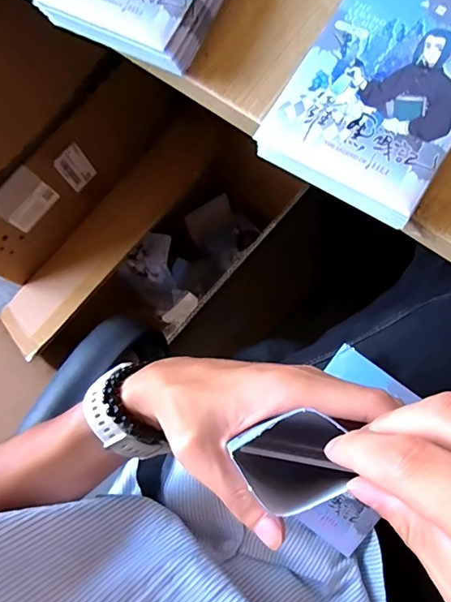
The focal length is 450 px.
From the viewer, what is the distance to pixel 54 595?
0.876 feet

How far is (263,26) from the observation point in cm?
35.3

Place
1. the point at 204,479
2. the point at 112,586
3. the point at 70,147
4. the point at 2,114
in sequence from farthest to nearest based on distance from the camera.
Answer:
the point at 70,147 > the point at 2,114 > the point at 112,586 > the point at 204,479

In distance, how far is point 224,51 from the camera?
35.5cm

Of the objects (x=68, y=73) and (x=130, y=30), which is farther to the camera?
(x=68, y=73)

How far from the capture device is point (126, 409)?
0.276 m

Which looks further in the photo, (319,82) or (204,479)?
(319,82)

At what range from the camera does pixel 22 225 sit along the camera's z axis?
745mm

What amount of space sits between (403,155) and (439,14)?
0.097m

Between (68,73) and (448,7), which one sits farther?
(68,73)

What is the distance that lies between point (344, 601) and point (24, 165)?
648 mm

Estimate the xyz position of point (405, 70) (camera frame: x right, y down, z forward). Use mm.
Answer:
(112, -138, 291)

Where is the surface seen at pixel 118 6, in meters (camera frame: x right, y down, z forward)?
(-0.065, -0.186, 0.341)

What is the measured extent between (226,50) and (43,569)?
0.366 meters

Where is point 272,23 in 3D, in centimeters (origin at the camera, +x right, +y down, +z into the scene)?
(3.7, -19.1, 35.2)

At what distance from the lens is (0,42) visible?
22.23 inches

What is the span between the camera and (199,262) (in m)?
1.067

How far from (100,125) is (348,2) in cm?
49.2

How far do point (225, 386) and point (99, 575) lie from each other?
0.167 metres

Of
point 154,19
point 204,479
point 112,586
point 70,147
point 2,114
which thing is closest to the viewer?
point 204,479

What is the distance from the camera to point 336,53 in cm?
30.4

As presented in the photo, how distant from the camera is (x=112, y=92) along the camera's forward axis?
0.707m

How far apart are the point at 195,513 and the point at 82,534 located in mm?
113
